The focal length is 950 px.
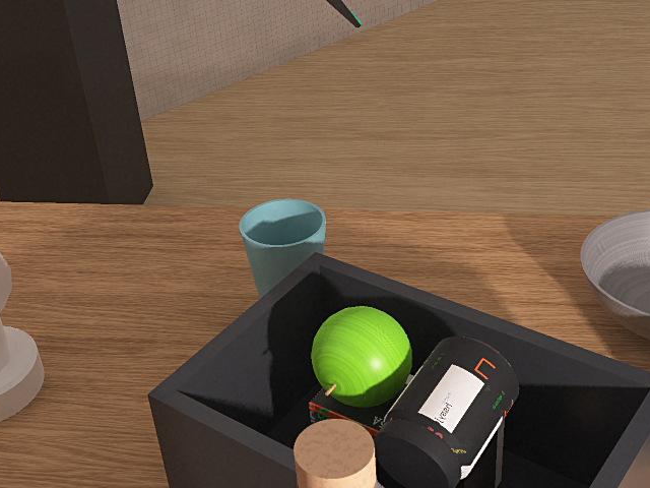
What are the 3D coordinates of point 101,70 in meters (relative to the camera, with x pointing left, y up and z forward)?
(0.577, 0.446, 2.442)

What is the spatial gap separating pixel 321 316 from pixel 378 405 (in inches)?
5.10

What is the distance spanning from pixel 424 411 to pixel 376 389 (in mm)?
56

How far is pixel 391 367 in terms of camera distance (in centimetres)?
65.6

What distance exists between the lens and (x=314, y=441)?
357 mm

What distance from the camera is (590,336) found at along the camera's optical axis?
34.07 inches

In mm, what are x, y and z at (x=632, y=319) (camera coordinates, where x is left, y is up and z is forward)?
(-257, -63, 808)

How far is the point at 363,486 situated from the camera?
350mm

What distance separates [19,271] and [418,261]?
1.388 ft

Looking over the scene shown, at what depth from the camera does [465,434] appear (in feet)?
1.994

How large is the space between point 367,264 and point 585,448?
1.106ft

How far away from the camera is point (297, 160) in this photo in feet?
9.639

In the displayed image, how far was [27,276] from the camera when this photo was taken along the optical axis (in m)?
1.002

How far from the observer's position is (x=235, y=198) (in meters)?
2.775

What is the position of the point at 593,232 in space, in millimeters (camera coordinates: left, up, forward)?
(-249, 11, 894)

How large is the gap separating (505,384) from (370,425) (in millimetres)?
103

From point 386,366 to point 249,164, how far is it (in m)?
2.324

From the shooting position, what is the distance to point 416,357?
0.763 metres
